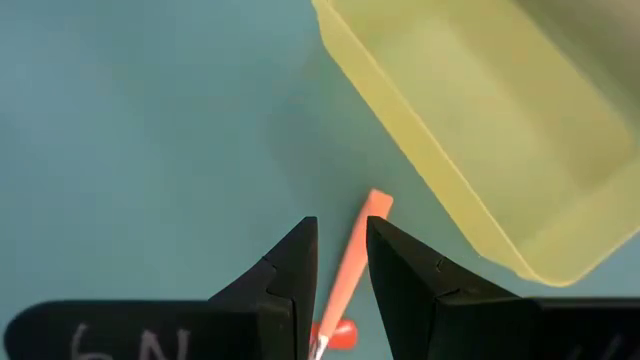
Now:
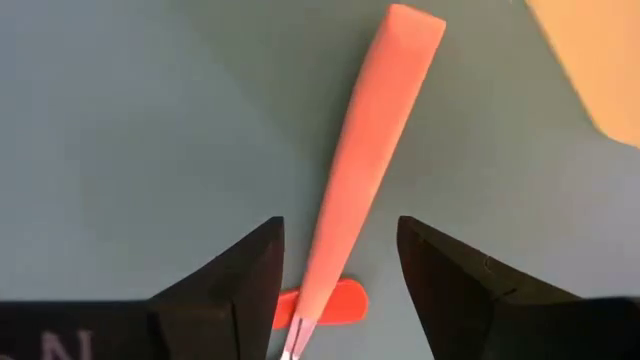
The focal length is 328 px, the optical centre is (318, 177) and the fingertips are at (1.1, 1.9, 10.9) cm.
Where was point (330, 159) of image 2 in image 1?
[342, 252]
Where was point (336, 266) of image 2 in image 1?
[341, 306]
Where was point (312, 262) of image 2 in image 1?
[328, 306]
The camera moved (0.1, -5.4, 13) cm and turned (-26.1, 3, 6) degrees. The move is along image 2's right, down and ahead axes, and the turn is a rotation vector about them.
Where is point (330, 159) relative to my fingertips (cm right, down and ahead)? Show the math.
Match in image 1: (342, 252)
Lens distortion: small
Corrected for the turn = (342, 252) rotated by (26.1, -3, -6) degrees = (324, 98)
Shift in y = 98 - 159 = -61 px
Pixels from centre = 98 - 177 = -79 px
Depth = (focal length * move down - pixels from centre * move ahead) / shift = (328 * (-5.4) - (-79) * 13) / (-61) = (-1771.2 - (-1027)) / (-61) = -744.2 / (-61) = 12.2 cm
Right of the camera = (x - centre x) * depth / focal length = (330 - 318) * 12.2 / 328 = 0.4 cm
Down from the camera = (y - centre y) * depth / focal length = (159 - 177) * 12.2 / 328 = -0.7 cm
From the fingertips = (right, down, depth) - fingertips = (0.4, -0.7, 12.2) - (1.1, 1.9, 10.9) = (-0.7, -2.6, 1.3) cm
If I closed now, would that point be between the fingertips? no
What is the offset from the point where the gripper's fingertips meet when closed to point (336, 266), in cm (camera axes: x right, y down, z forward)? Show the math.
Match in image 1: (341, 306)
Lens distortion: small
Corrected for the turn = (341, 306) rotated by (26.1, -3, -6) degrees = (327, 149)
Shift in y = 149 - 266 = -117 px
Pixels from centre = 149 - 177 = -28 px
Depth = (focal length * move down - pixels from centre * move ahead) / shift = (328 * (-5.4) - (-28) * 13) / (-117) = (-1771.2 - (-364)) / (-117) = -1407.2 / (-117) = 12.0 cm
Right of the camera = (x - centre x) * depth / focal length = (336 - 318) * 12.0 / 328 = 0.7 cm
Down from the camera = (y - centre y) * depth / focal length = (266 - 177) * 12.0 / 328 = 3.3 cm
From the fingertips = (right, down, depth) - fingertips = (0.7, 3.3, 12.0) - (1.1, 1.9, 10.9) = (-0.4, 1.4, 1.1) cm
If I closed now, would that point be between the fingertips? maybe
